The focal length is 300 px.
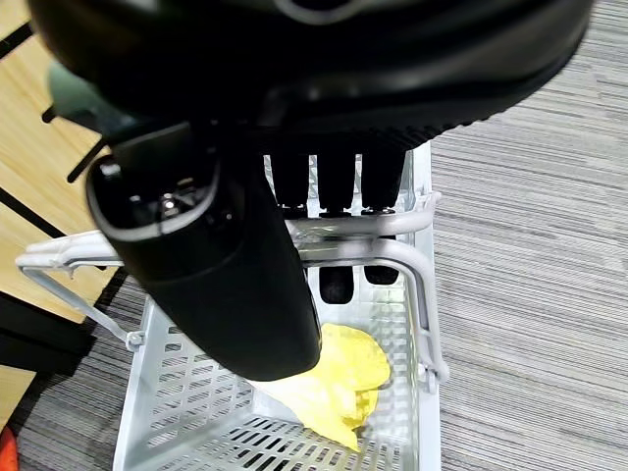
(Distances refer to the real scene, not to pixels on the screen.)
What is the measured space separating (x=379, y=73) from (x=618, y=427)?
77.8cm

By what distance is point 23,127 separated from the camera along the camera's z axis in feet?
1.36

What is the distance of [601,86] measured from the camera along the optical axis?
1.02 m

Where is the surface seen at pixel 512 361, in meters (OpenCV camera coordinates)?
(0.387, 0.225, 0.572)

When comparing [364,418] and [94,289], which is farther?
[94,289]

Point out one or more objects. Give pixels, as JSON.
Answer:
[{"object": "basket", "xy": [197, 413]}]

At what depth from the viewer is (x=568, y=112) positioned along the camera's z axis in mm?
956

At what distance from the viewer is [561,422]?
513 mm

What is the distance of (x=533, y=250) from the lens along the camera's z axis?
699mm

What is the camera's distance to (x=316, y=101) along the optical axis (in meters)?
0.05

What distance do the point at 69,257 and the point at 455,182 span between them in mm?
872

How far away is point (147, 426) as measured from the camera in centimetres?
28.0

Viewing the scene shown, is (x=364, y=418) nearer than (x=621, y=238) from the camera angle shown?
Yes

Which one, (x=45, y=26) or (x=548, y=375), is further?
(x=548, y=375)

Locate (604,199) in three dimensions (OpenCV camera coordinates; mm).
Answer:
(764, -120, 766)

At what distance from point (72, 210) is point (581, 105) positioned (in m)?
1.45

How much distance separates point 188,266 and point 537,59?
7.0 centimetres

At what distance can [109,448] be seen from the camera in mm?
533
